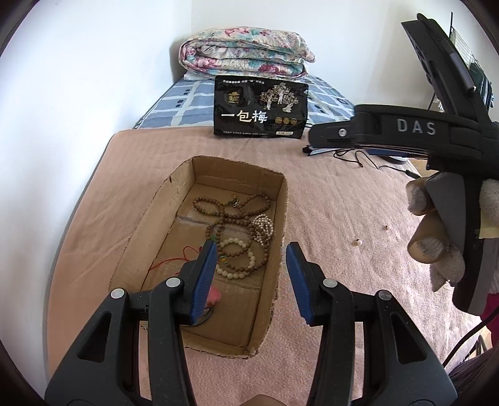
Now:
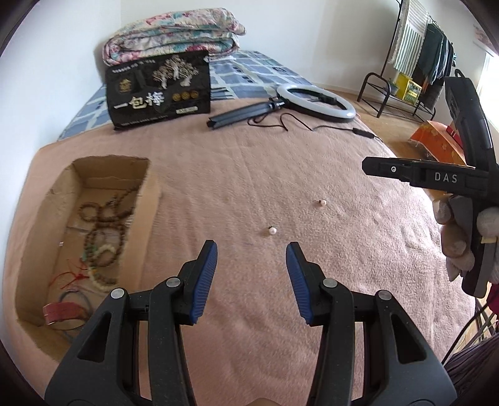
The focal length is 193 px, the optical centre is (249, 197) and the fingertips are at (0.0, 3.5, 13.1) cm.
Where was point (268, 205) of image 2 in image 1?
[355, 224]
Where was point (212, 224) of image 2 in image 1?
[321, 232]
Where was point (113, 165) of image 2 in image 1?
[241, 171]
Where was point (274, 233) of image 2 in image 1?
[360, 244]
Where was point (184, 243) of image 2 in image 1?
[302, 244]
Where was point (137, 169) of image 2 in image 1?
[267, 180]
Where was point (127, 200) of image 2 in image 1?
[252, 203]
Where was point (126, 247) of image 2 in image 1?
[273, 244]
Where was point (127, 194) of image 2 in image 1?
[253, 198]
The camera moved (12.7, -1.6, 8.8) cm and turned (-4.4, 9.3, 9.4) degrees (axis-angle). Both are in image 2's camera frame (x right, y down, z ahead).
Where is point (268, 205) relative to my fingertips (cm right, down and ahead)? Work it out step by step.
Match in image 1: (355, 224)
Lens distortion: too large to triangulate
Depth ~ 27.5 cm
Right of the camera = (x - centre x) * depth / focal length = (268 - 249) * 27.5 / 193 = 2.7 cm
Down from the camera = (y - centre y) * depth / focal length = (205 - 197) * 27.5 / 193 = 1.1 cm
From the fingertips = (right, down, depth) - fingertips = (2.7, 1.1, 27.5) - (0.0, 3.5, 13.1) = (2.7, -2.4, 14.4) cm
Would the fingertips close on that exact spot? no
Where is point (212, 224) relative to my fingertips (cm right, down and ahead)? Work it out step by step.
Match in image 1: (321, 232)
Lens distortion: too large to triangulate
Depth ~ 24.7 cm
Right of the camera = (x - centre x) * depth / focal length = (212 - 249) * 24.7 / 193 = -4.7 cm
Down from the camera = (y - centre y) * depth / focal length = (224 - 197) * 24.7 / 193 = 3.5 cm
From the fingertips = (right, down, depth) - fingertips = (-4.7, 3.5, 24.7) - (0.0, 3.5, 13.1) = (-4.7, 0.0, 11.6) cm
Would the fingertips close on that exact spot? no
